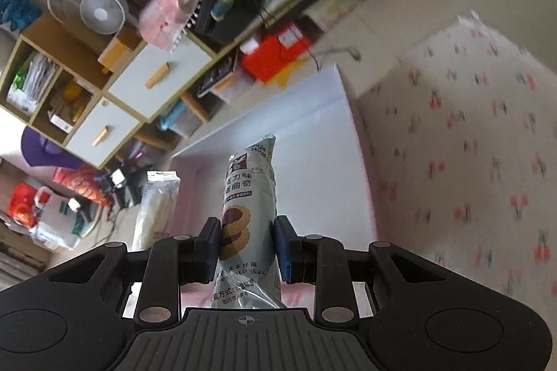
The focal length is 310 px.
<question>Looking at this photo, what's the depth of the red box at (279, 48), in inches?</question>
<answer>Approximately 38.9 in.</answer>
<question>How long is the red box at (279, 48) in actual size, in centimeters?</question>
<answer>Roughly 22.6 cm at its longest.</answer>
